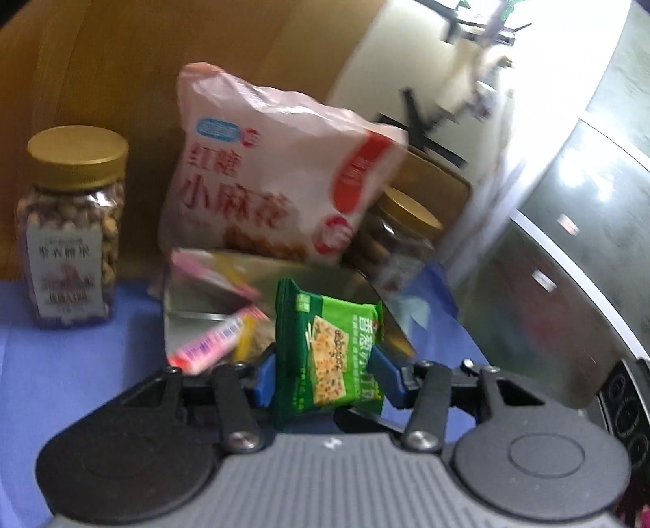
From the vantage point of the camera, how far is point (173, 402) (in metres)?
0.072

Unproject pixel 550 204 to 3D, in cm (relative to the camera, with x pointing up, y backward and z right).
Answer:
(14.6, -45.8, 41.9)

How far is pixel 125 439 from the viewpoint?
0.052 metres

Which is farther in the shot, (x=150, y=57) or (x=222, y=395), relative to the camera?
(x=150, y=57)

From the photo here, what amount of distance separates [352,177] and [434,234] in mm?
139

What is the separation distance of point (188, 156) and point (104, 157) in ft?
0.243

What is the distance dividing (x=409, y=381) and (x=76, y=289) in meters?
0.247

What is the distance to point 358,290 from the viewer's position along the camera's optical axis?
1.099ft

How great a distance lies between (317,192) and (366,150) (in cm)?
7.0

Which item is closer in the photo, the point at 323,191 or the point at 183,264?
the point at 183,264

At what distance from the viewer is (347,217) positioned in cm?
30.7

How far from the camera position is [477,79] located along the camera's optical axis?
0.933ft

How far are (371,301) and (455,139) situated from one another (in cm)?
31.2

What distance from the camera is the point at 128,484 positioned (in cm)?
3.9

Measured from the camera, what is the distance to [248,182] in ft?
0.771

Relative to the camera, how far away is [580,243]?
0.417 meters

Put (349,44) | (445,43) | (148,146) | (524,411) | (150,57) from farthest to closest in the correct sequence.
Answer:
(445,43)
(349,44)
(148,146)
(150,57)
(524,411)

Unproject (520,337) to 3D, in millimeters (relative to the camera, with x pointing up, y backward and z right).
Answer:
(-114, -511, 374)

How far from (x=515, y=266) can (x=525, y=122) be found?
0.997 feet

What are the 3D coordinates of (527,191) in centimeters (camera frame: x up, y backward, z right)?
(17.5, -48.7, 38.4)

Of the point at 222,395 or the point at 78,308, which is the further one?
the point at 78,308

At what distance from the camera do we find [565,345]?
437mm

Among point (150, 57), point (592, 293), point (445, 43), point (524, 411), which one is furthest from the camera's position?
point (592, 293)
